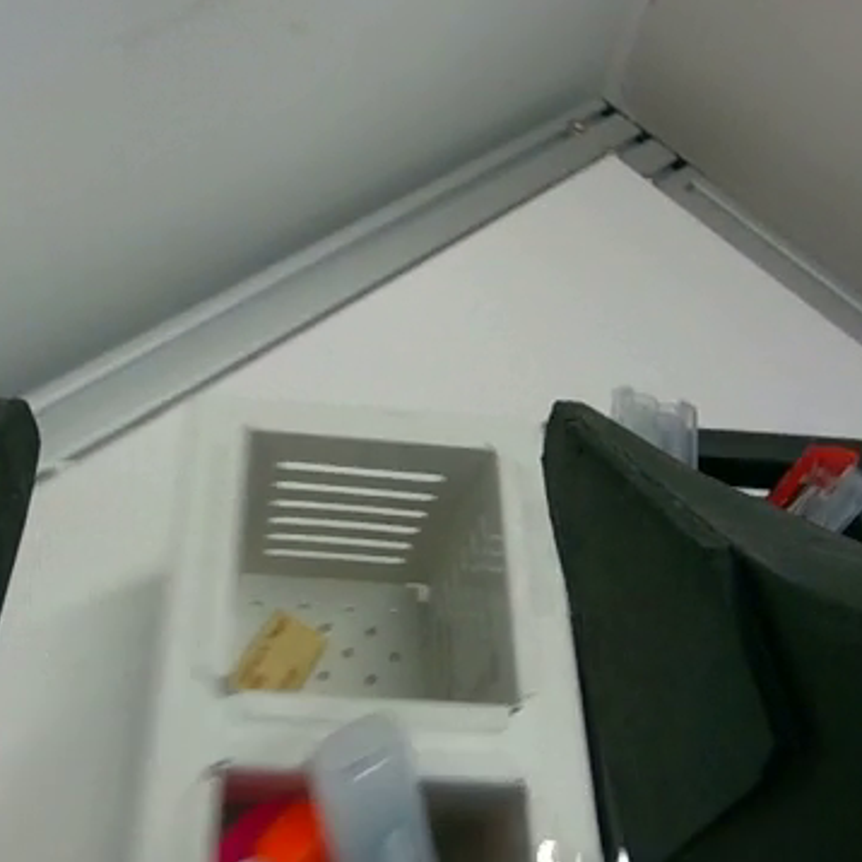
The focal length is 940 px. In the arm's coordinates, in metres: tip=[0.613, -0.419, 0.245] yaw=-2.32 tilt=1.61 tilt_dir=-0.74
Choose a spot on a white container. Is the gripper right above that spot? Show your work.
White container: at (393, 530)
Where the gripper would land: (246, 796)
Error right in the image ≈ 0.045 m
Error up in the image ≈ 0.069 m
Image right, in the arm's axes = (cos(yaw), sin(yaw)) = (cos(-2.32), sin(-2.32)) = (-0.681, -0.732)
Image up, in the arm's axes = (-sin(yaw), cos(yaw)) = (0.732, -0.681)
Move = error right × image right + error up × image up = 0.045 × (-0.681, -0.732) + 0.069 × (0.732, -0.681) = (0.020, -0.080) m
Target = tip + move = (0.613, -0.419) + (0.020, -0.080) = (0.633, -0.499) m
Distance to move = √(0.020² + (-0.080)²) = 0.082 m
Lined up (within 0.02 m)? 0.082 ≥ 0.02, so no
